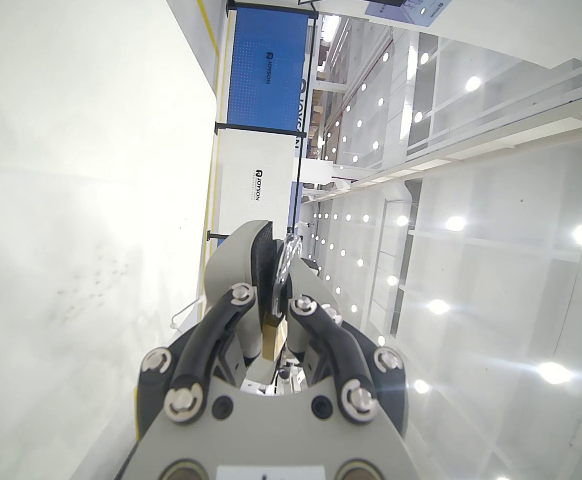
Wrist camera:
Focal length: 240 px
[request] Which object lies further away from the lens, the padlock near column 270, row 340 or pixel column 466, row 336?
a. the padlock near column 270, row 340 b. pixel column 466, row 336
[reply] b
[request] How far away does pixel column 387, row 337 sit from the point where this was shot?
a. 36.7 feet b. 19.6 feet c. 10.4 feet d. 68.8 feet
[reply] b
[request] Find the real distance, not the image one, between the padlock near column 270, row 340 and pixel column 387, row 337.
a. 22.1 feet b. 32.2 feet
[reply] a
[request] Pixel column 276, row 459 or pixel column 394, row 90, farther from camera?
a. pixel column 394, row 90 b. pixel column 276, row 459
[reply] a
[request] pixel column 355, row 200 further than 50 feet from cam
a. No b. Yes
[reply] a
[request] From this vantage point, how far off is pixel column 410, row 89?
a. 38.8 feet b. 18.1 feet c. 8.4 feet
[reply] b
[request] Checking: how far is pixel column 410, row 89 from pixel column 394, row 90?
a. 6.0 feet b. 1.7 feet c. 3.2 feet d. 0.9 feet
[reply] b
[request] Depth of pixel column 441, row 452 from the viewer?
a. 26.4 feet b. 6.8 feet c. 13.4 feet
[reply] c
